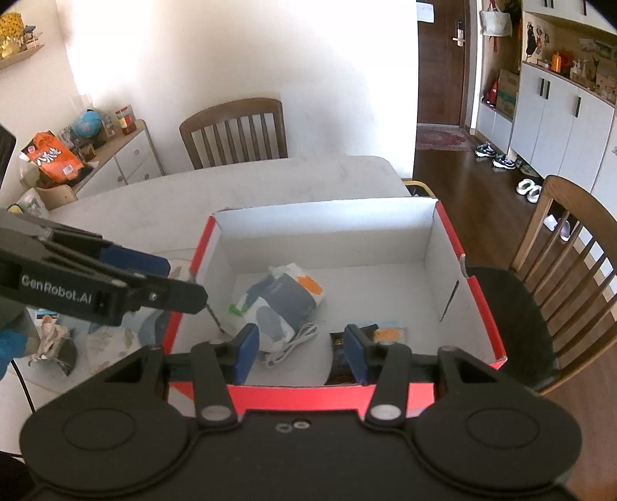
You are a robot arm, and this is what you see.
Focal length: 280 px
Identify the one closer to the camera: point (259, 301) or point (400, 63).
Pretty sure it's point (259, 301).
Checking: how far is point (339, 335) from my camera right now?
Roughly 30.8cm from the viewpoint.
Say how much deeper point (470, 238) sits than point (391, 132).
My estimate is 25.8cm.
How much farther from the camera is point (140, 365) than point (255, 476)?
Close to 3.7cm.
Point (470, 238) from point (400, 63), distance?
Around 103.0cm, point to point.
